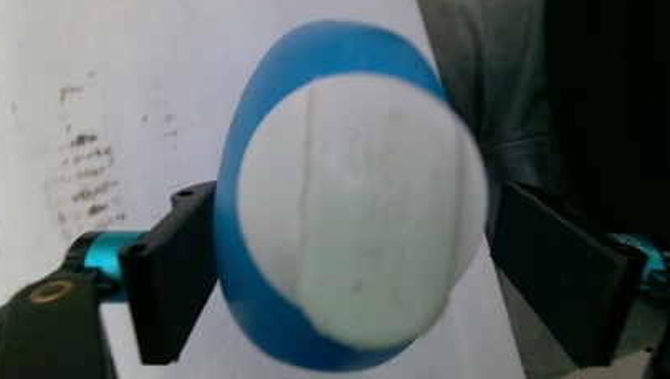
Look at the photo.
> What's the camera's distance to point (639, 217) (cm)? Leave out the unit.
28.7
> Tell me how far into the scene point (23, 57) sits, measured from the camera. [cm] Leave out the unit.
22.5
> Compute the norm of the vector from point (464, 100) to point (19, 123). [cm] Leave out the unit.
35.6
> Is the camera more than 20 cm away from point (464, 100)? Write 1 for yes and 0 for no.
1
